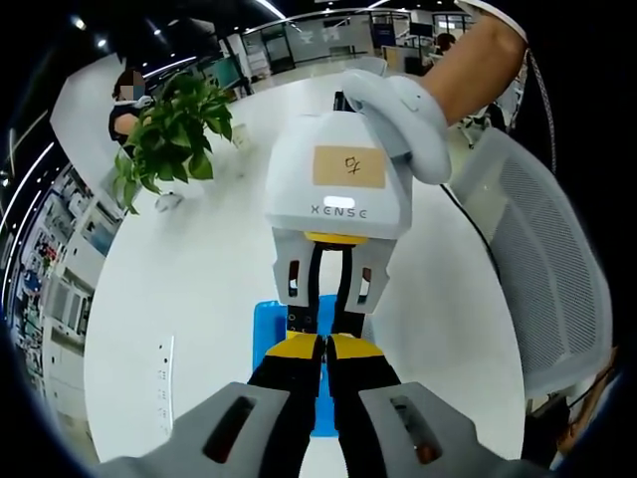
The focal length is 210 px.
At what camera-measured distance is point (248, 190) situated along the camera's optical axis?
480mm

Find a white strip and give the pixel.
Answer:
(164, 382)

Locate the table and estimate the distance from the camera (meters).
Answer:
(220, 300), 0.323 meters

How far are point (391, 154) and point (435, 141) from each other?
0.78 inches

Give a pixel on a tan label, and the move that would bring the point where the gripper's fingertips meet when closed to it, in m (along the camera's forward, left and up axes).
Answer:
(348, 165), offset (-0.044, -0.006, 0.085)

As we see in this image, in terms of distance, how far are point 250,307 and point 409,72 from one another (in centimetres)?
539.9

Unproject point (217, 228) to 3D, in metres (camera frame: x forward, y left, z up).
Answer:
(0.428, 0.236, 0.026)

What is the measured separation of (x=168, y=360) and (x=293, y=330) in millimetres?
326

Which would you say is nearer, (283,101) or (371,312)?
(371,312)

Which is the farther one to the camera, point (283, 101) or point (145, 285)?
point (283, 101)

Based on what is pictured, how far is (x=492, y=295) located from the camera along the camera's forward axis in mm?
234

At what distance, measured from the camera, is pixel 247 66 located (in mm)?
3798

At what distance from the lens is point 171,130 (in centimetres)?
30.5

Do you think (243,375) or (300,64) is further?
(300,64)

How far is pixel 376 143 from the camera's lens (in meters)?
0.07

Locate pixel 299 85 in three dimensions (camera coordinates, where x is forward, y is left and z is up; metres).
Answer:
(1.110, 0.158, 1.023)

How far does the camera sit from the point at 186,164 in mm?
402

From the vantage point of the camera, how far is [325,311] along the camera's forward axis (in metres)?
0.26

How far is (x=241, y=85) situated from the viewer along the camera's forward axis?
1.24 metres
